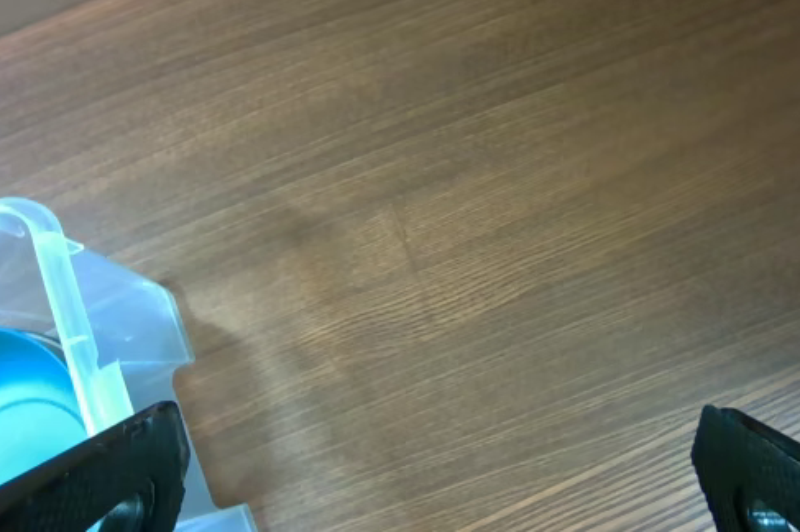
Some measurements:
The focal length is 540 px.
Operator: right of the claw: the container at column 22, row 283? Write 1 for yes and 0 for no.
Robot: 0
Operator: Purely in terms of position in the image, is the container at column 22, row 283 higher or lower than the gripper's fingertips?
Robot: higher
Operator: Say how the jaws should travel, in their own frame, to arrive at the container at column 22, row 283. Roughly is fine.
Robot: left 26 centimeters, down 9 centimeters, forward 20 centimeters
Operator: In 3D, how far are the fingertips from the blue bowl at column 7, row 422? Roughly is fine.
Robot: about 39 centimeters
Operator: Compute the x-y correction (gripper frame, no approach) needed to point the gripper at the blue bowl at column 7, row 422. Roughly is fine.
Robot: left 29 centimeters, down 18 centimeters
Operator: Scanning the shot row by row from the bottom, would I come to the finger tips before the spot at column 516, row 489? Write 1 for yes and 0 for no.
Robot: 0
